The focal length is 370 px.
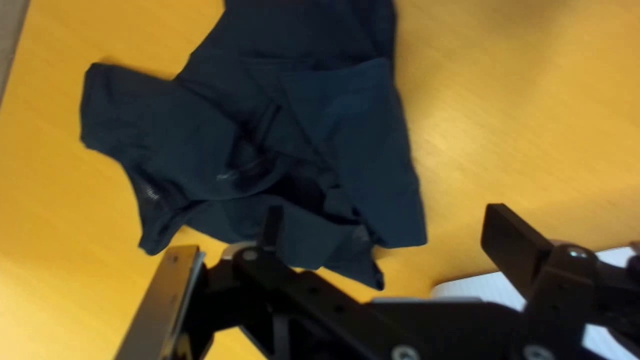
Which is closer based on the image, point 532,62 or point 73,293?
point 532,62

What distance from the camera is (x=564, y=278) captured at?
0.10 m

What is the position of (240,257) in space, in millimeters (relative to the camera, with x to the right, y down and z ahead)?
(-25, 24, 116)

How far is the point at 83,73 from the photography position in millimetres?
411

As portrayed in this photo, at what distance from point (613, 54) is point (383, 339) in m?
0.35

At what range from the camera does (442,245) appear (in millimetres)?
378

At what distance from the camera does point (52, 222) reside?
1.554 feet

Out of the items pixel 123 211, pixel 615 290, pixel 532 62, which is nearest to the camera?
pixel 615 290

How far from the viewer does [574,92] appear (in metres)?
0.32

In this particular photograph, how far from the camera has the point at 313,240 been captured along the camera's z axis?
38.2 centimetres

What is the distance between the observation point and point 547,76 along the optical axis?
0.32 m

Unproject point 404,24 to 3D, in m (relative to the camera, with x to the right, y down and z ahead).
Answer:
(0.076, -0.141, 0.332)

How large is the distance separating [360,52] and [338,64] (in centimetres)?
2.3

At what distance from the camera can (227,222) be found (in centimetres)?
40.6

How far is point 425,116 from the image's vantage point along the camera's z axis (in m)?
0.35

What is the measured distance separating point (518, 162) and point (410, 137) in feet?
0.33

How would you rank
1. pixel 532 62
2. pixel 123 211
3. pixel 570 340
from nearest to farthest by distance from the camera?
pixel 570 340
pixel 532 62
pixel 123 211

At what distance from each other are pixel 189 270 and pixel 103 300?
0.48 metres

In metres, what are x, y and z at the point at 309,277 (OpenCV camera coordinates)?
(-0.003, 0.026, 0.100)

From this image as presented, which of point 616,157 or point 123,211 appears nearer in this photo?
point 616,157

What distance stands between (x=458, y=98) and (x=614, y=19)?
5.10 inches

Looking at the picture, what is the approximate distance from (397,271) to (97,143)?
0.36 meters

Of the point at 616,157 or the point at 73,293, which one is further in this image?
the point at 73,293
